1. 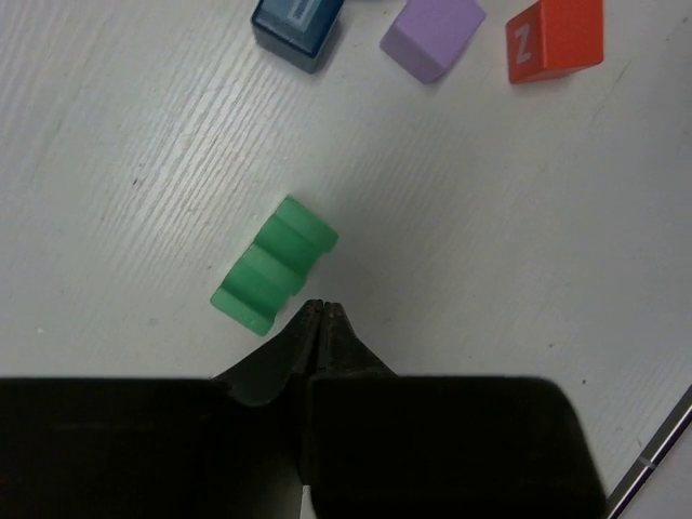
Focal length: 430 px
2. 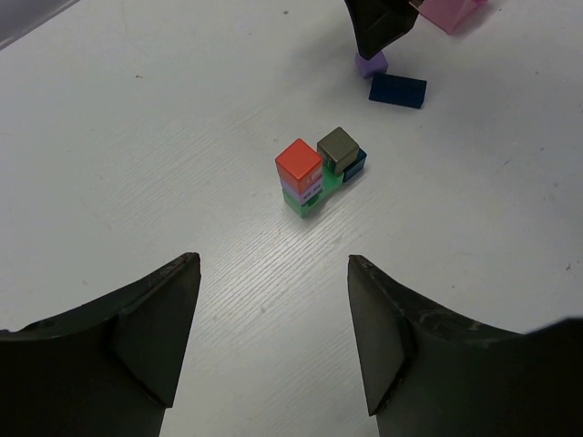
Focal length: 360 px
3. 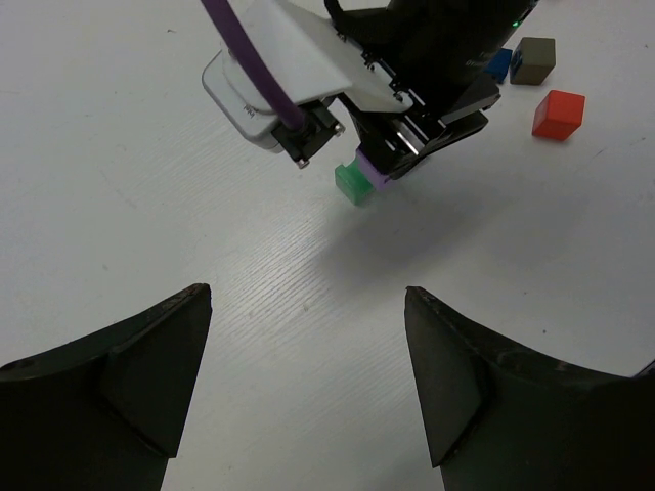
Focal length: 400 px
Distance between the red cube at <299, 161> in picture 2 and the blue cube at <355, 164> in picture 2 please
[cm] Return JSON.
{"answer_cm": 8.5}
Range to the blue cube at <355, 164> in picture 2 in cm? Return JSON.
{"answer_cm": 36.0}
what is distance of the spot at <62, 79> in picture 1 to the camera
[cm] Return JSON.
{"answer_cm": 19.0}
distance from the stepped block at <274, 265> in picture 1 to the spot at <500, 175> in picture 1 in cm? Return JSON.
{"answer_cm": 12.8}
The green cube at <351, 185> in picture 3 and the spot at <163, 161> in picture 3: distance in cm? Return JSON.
{"answer_cm": 19.0}
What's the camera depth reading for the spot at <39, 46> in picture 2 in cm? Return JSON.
{"answer_cm": 47.7}
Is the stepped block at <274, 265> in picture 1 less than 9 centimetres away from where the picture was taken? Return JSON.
{"answer": false}
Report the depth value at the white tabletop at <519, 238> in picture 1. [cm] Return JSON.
{"answer_cm": 23.1}
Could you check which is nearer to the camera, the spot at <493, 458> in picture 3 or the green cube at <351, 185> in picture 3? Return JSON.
{"answer": "spot at <493, 458> in picture 3"}
